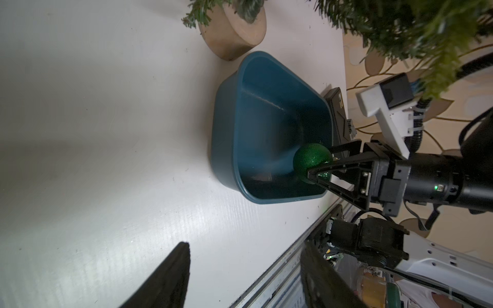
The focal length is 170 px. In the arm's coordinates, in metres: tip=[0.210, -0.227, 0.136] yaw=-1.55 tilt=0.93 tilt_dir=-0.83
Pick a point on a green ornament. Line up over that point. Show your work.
Green ornament: pixel (310, 156)
Spot straight below the gripper: (163, 212)
Gap right in the image ~ 0.188 m
Gap up in the image ~ 0.059 m
Image right, in the arm's axes = (cos(yaw), sin(yaw)) = (cos(-1.55), sin(-1.55)) = (0.021, -1.000)
Image up, in the arm's axes = (-sin(yaw), cos(yaw)) = (1.000, 0.021)
Move = gap right * image right + gap up * image up = 0.188 * (0.021, -1.000) + 0.059 * (1.000, 0.021) = (0.063, -0.187) m
Goal = tip + move = (0.210, -0.227) + (0.063, -0.187) = (0.273, -0.414) m
Length of the move = sqrt(0.063**2 + (-0.187)**2) = 0.197 m
Lined up to begin with (within 0.02 m)? 0.197 >= 0.02, so no
